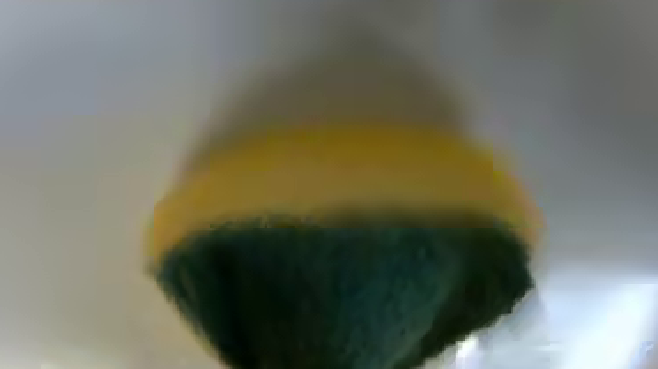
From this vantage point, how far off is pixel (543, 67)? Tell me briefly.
Pixel (543, 67) lies at roughly 0.097 meters from the camera.
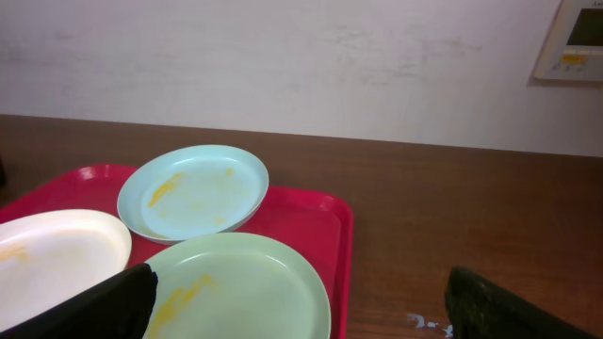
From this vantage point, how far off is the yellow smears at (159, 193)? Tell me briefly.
The yellow smears at (159, 193) lies at roughly 0.407 meters from the camera.
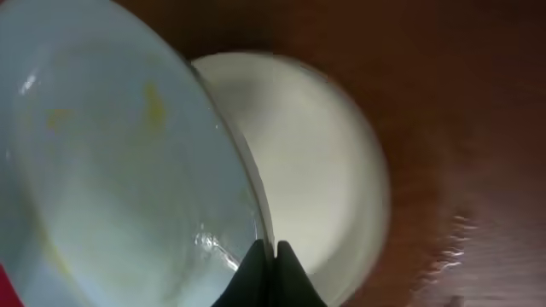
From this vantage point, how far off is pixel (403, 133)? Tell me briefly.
Pixel (403, 133) lies at roughly 0.174 meters from the camera.
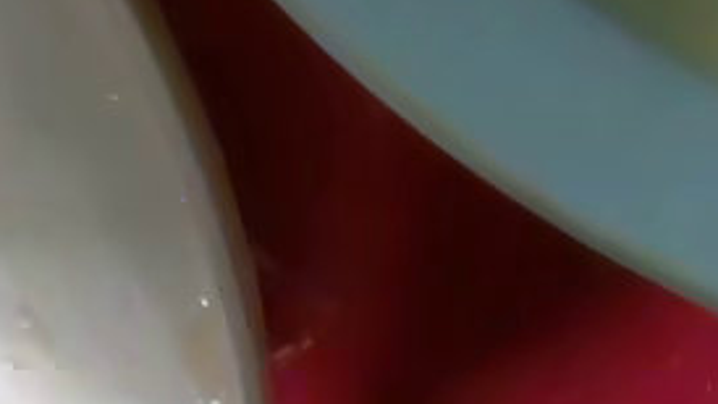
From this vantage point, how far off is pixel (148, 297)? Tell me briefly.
Pixel (148, 297) lies at roughly 0.099 meters from the camera.
